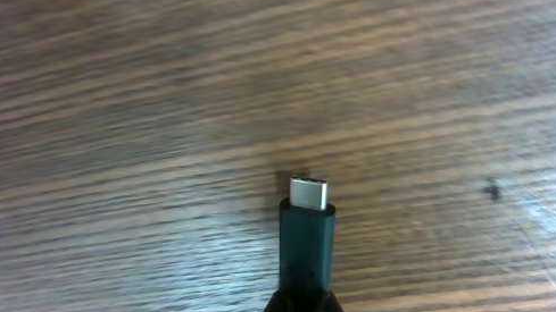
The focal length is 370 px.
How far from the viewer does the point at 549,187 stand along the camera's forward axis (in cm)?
7.5

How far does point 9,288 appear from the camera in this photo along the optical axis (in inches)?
4.28

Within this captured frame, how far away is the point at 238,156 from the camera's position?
83mm

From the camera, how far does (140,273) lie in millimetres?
100

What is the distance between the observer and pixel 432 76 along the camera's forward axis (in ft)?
0.23

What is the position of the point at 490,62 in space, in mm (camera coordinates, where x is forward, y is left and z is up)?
(69, -41, 18)

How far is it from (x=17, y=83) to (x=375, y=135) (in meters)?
0.08

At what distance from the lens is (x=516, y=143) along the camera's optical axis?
7.3cm

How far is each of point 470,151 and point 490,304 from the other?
0.04 m

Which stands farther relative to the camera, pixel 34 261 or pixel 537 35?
pixel 34 261

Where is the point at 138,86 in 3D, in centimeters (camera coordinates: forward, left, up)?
(8.1, 2.9, 1.5)

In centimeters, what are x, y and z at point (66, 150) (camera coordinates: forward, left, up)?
(8.9, 4.9, 0.1)

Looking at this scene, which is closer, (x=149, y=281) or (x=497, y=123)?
(x=497, y=123)

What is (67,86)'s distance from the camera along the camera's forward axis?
0.08 meters

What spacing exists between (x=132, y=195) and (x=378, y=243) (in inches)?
2.37

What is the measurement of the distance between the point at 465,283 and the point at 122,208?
0.09 meters

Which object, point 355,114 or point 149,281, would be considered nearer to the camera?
point 355,114

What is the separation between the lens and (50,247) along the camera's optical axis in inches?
3.97

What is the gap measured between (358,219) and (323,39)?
4.1 centimetres

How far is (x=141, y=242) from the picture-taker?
0.10 m
